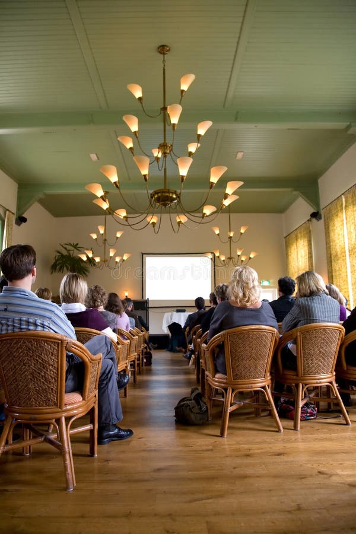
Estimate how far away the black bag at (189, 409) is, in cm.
259.8
